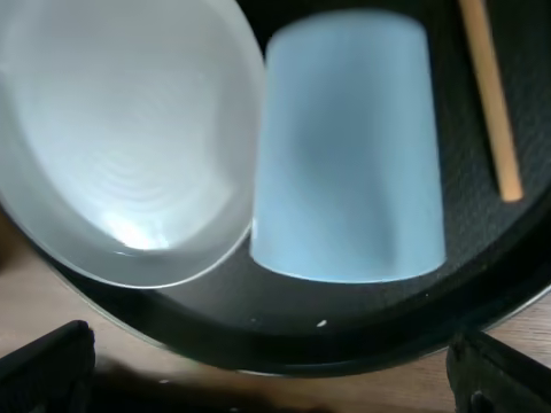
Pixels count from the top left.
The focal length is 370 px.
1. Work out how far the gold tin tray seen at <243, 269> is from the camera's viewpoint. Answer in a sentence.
The camera can't see the gold tin tray from here.
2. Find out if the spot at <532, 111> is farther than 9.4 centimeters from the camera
Yes
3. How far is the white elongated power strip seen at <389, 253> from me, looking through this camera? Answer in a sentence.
I'd need a view that shows the white elongated power strip, and this one doesn't.
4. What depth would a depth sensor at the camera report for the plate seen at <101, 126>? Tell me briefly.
Looks like 21.4 centimeters.
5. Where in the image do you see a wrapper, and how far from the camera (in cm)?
I can't tell, because I don't see any wrapper.
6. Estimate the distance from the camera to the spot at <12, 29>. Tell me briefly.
20.3 centimeters or so.
